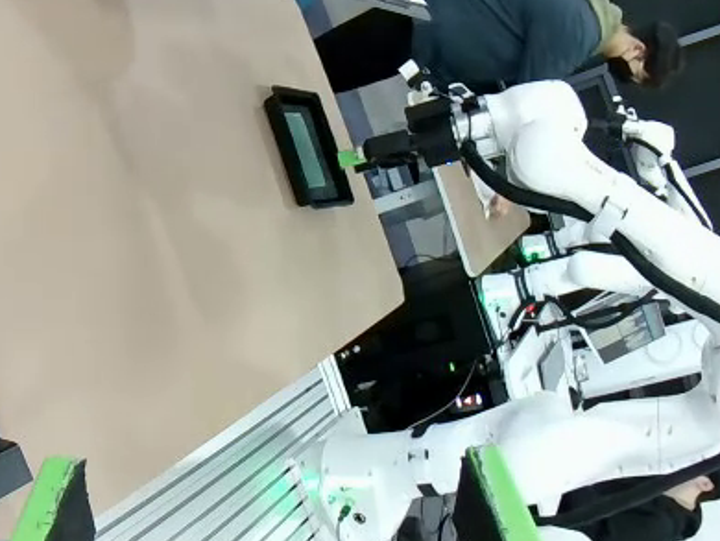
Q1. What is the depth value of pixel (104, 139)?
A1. 63.6 cm.

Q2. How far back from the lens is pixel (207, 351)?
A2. 69.1 cm.

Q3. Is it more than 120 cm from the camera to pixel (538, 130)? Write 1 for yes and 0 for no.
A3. 0

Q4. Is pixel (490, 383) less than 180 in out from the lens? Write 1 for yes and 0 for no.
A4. 1

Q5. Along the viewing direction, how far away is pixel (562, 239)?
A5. 283.4 cm.

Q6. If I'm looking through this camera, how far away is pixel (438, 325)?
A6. 212.3 cm.

